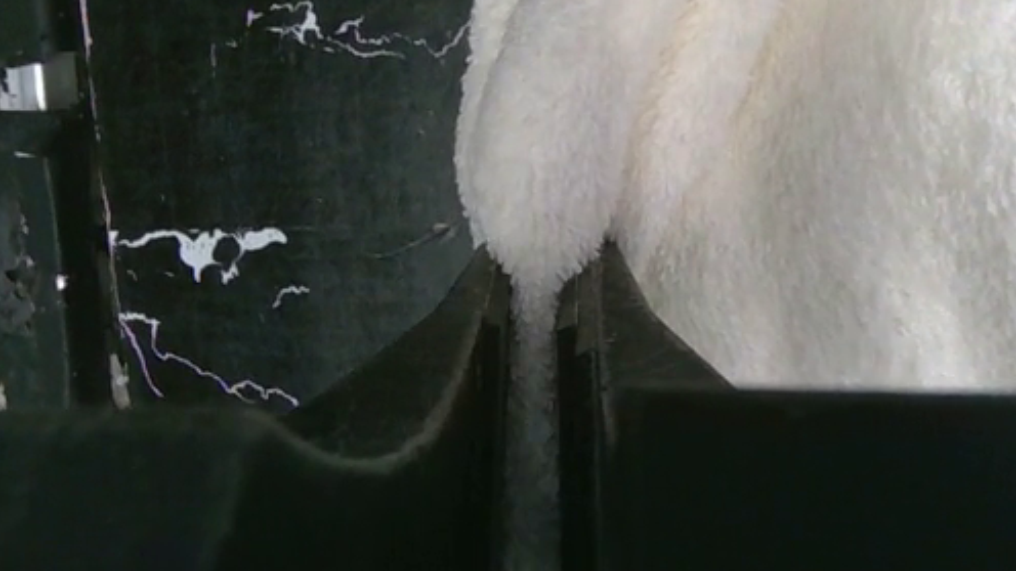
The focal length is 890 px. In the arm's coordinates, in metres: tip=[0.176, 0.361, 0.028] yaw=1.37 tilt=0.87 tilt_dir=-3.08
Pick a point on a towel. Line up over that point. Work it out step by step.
Towel: at (965, 35)
Spot straight below the gripper: (571, 246)
Gap right in the image: about 0.064 m
Gap up in the image: about 0.036 m
Image right, in the arm's axes = (cos(yaw), sin(yaw)) = (cos(1.37), sin(1.37)) = (0.199, 0.980)
Image up, in the arm's axes = (-sin(yaw), cos(yaw)) = (-0.980, 0.199)
Move = gap right * image right + gap up * image up = 0.064 * (0.199, 0.980) + 0.036 * (-0.980, 0.199) = (-0.023, 0.070) m
Target = tip + move = (0.176, 0.361) + (-0.023, 0.070) = (0.153, 0.431) m
Distance to move = sqrt((-0.023)^2 + 0.070^2) = 0.074 m
Lined up before the move (within 0.02 m)? 0.074 >= 0.02, so no
